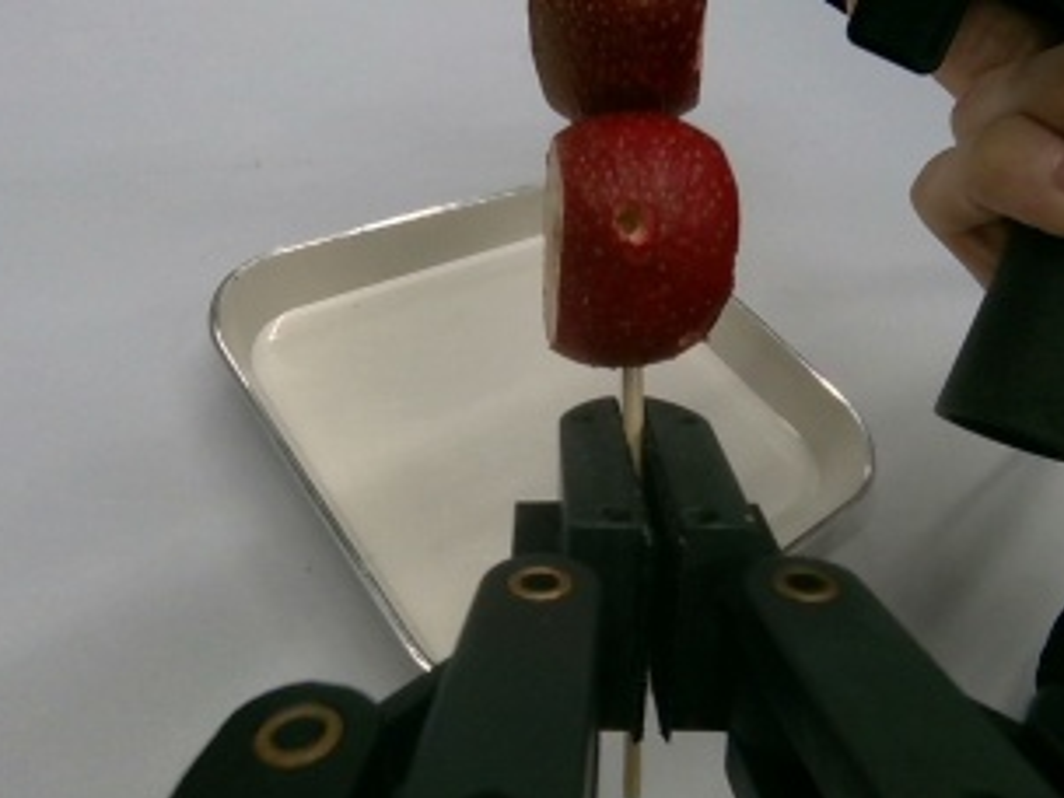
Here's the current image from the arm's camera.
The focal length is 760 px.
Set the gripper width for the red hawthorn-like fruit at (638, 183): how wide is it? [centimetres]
approximately 2.2 cm

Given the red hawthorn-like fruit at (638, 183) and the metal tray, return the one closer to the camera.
the red hawthorn-like fruit

